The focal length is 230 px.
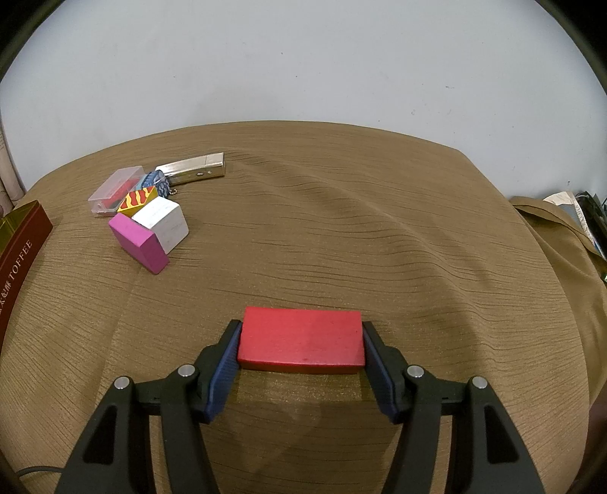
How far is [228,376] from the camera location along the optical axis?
0.269 feet

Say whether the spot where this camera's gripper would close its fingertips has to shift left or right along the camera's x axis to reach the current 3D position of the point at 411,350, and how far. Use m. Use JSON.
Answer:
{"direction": "right", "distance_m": 0.063}

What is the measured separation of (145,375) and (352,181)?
0.25 m

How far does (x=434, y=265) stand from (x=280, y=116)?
0.38 metres

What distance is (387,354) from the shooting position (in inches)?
3.34

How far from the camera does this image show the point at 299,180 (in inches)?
9.02

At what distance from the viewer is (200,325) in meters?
0.13

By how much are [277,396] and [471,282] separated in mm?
160

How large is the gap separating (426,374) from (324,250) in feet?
0.37

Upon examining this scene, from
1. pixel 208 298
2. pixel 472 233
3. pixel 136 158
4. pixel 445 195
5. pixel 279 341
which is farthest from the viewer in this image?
pixel 136 158

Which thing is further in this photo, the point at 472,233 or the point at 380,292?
the point at 472,233

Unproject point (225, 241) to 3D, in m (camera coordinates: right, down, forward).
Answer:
(-0.059, -0.009, 0.173)

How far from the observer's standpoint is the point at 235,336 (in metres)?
0.10

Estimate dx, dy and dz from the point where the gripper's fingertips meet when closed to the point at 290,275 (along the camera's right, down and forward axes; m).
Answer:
(-0.008, -0.022, 0.024)

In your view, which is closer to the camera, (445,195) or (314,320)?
(314,320)

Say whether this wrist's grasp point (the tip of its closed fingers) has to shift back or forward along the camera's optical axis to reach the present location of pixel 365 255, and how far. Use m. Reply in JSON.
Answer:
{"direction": "forward", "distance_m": 0.035}

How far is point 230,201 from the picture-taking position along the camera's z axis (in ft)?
0.68

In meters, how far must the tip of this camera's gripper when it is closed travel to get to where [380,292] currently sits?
0.05

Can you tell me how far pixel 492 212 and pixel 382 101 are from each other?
0.29 metres

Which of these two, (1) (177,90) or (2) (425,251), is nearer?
(2) (425,251)

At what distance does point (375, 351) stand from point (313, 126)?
1.209 feet

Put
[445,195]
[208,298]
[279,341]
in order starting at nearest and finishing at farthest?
1. [279,341]
2. [208,298]
3. [445,195]

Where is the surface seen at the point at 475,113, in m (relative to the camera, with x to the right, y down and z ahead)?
(0.378, -0.305, 0.328)

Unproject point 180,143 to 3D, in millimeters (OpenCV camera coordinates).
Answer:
(-201, -183, 315)

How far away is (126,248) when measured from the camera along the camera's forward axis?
15.5 cm

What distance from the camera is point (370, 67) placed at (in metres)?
0.31

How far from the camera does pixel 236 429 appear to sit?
89 mm
